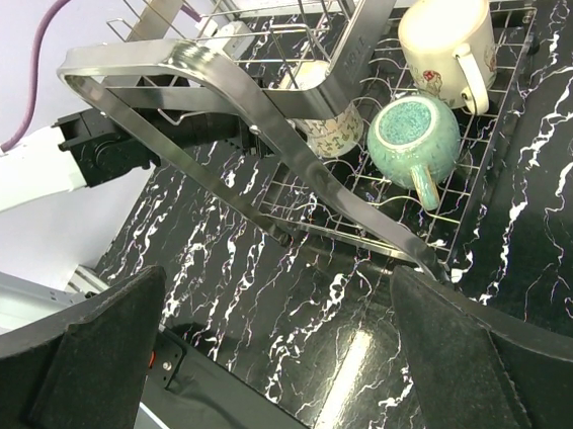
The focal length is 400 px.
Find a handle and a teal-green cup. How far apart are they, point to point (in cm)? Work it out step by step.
Handle: pixel (474, 94), depth ≈ 45.4 cm
Teal-green cup: pixel (413, 137), depth ≈ 44.7 cm
Offset across the image ≈ 8.9 cm
Depth offset = 45.4 − 44.7 = 0.7 cm
Total distance = √(offset across the image² + depth offset²) = √(8.9² + 0.7²) = 8.9 cm
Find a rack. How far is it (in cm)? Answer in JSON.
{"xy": [356, 76], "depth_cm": 23.6}
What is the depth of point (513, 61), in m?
0.567
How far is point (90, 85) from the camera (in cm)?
33.5
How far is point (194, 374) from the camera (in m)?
0.628
